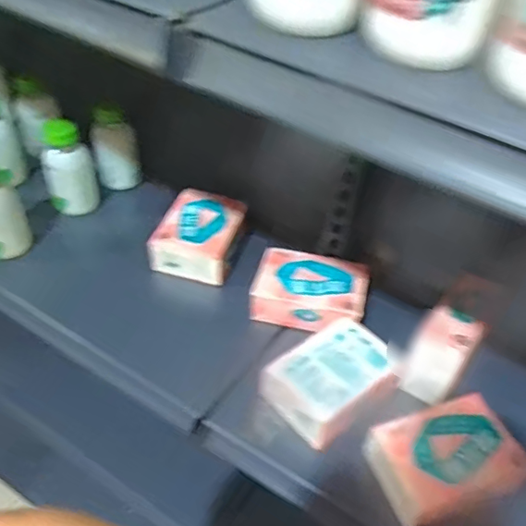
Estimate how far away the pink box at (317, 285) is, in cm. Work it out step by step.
Opposite edges: (252, 282), (366, 304)
Actual size ≈ 14.6 cm
Size in pixels = sqrt((366 - 252)^2 + (304 - 282)^2) = 116 px
Focal length ≈ 530 px
Depth = focal length * actual size / size in pixels = 530 * 14.6 / 116 = 66.7 cm
